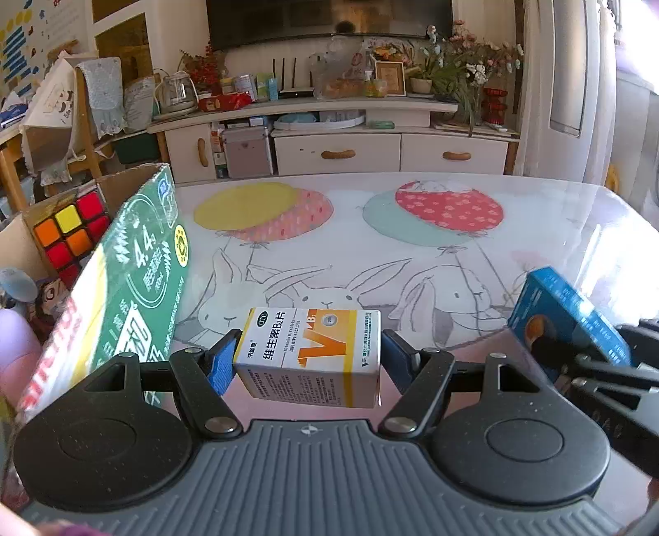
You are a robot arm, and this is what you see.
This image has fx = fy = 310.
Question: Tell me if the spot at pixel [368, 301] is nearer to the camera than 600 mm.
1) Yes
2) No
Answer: 1

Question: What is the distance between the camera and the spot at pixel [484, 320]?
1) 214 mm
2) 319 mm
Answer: 1

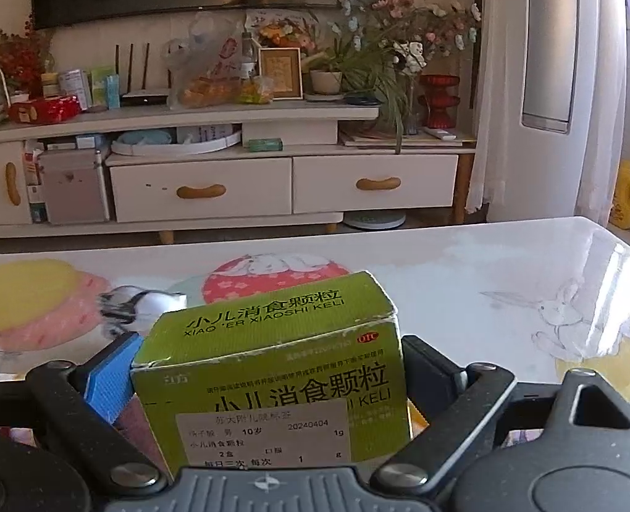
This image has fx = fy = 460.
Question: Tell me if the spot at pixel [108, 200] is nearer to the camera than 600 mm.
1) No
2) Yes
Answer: 1

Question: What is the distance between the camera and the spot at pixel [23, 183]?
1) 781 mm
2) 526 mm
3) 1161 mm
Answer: 3

